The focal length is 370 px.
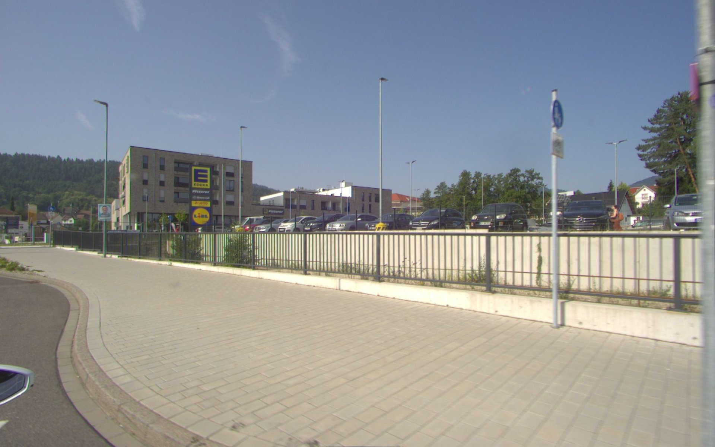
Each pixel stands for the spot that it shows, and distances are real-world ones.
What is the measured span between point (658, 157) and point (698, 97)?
79.1 meters

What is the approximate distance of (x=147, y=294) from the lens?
26.0ft

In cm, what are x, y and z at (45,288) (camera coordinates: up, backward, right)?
(-142, -923, -788)

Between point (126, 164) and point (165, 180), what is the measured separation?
11.8 m

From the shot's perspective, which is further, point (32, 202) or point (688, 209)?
point (32, 202)

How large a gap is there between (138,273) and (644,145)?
74.0m

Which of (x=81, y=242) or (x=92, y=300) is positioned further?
(x=81, y=242)

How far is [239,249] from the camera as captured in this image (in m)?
21.5

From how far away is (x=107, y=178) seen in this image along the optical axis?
19.7 m

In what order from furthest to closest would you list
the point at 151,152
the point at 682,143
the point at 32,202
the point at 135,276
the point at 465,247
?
the point at 151,152
the point at 682,143
the point at 32,202
the point at 465,247
the point at 135,276

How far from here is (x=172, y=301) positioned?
23.6ft

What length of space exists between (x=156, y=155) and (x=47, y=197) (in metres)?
48.8

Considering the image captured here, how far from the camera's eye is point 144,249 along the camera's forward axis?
56.3 ft

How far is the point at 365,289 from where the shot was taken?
7.92 m

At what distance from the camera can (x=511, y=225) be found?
651 inches

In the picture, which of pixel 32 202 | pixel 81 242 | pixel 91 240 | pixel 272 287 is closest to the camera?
pixel 272 287

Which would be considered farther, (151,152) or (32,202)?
(151,152)

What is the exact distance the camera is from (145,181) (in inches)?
2826

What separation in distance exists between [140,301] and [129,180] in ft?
256

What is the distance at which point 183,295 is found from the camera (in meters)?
7.83

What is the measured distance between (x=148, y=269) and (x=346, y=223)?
11.3 m

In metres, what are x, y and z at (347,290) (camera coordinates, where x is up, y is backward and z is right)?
(-1.31, -8.28, -0.23)

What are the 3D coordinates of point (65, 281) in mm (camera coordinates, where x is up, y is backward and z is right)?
(-1339, -9870, -7902)
